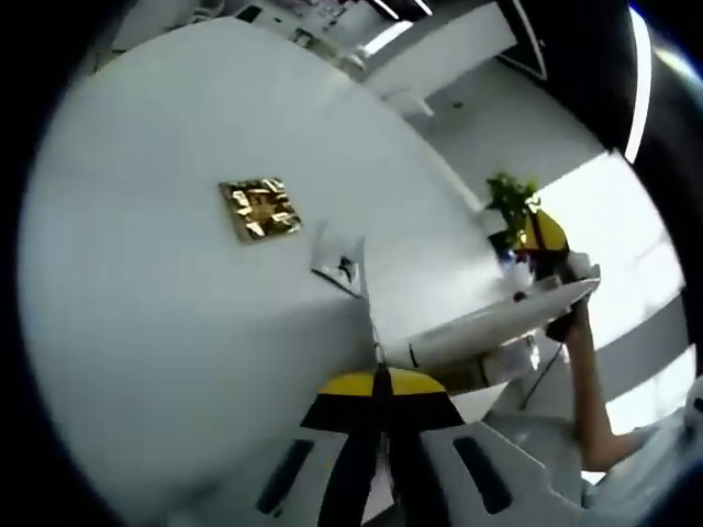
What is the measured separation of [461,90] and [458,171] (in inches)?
51.48

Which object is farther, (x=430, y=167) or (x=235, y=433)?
(x=430, y=167)

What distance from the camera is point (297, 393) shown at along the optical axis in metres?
0.130

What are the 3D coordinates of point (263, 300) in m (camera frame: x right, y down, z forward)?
(-0.076, 0.020, 0.145)

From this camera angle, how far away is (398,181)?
440 mm

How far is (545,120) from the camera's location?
1.701 meters

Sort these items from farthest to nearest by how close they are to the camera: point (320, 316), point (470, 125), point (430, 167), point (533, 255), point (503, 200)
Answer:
point (470, 125)
point (503, 200)
point (430, 167)
point (533, 255)
point (320, 316)

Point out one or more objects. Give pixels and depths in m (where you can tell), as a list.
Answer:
- white wall (165, 253)
- gold square plaque (259, 209): 0.172 m
- green plant (510, 198): 0.865 m
- small white sign (341, 264): 0.216 m

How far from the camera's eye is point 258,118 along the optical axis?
21.8 centimetres

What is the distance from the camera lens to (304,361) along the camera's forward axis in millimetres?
145

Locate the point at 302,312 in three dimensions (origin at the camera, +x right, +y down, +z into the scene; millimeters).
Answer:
(-53, 31, 163)

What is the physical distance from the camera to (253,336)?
0.128m

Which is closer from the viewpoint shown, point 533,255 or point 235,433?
point 235,433

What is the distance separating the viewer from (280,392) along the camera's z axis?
12.2cm

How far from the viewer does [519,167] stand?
2.000 m

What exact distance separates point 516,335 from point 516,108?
313.6 cm

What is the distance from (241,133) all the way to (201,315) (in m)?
0.196

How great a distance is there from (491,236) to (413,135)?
0.629 metres
